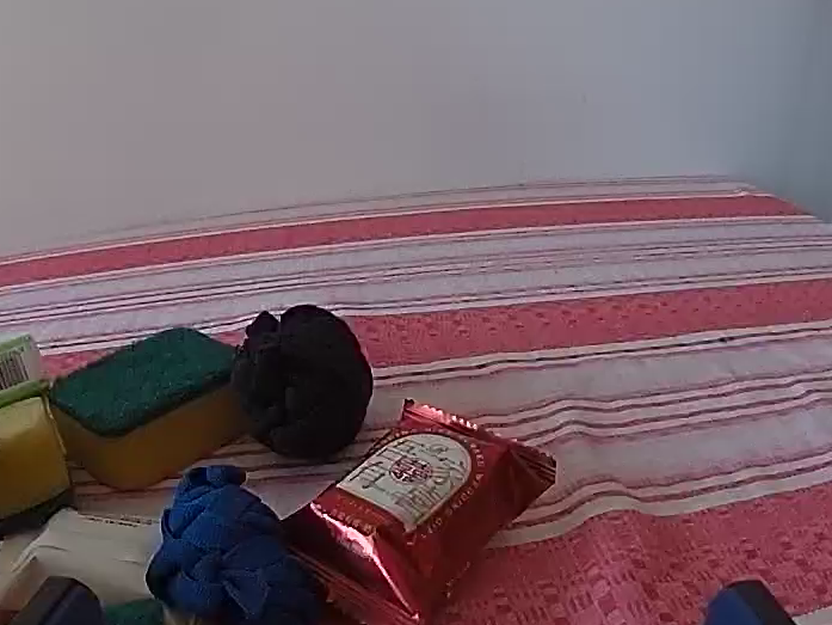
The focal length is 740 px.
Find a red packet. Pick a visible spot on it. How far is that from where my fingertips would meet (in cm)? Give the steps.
Where the fingertips would meet: pixel (412, 573), depth ≈ 12.9 cm
Red packet: pixel (389, 538), depth ≈ 17.6 cm
Ahead = object depth - fingertip depth = 17.6 - 12.9 = 4.7 cm
Right of the fingertips ≈ -0.5 cm
Down from the fingertips ≈ 0.4 cm
Straight-line distance = √(ahead² + right² + down²) = √(4.7² + (-0.5)² + 0.4²) = 4.7 cm
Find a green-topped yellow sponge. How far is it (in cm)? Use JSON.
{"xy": [151, 408], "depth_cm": 23.5}
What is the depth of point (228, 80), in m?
0.484
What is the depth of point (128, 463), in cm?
22.9
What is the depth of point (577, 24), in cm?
51.4
